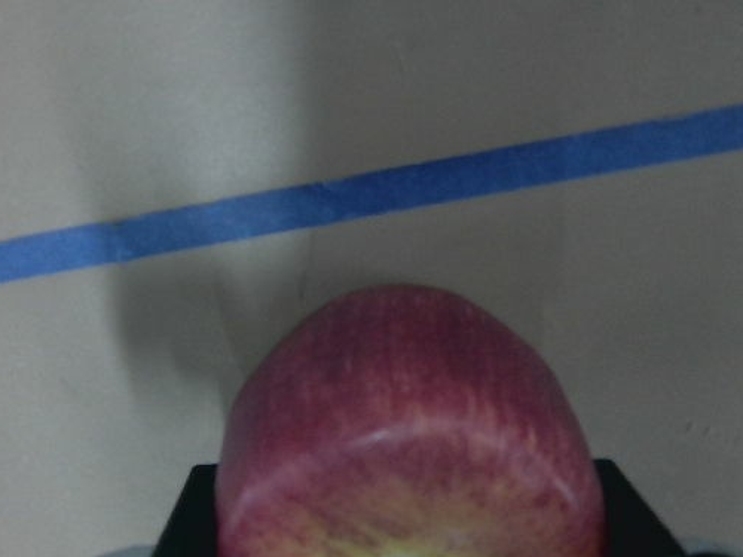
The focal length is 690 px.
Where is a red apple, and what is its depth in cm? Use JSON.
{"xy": [406, 456], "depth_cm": 12.0}
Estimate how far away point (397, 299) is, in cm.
15.1
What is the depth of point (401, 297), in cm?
15.2
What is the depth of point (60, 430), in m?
0.17
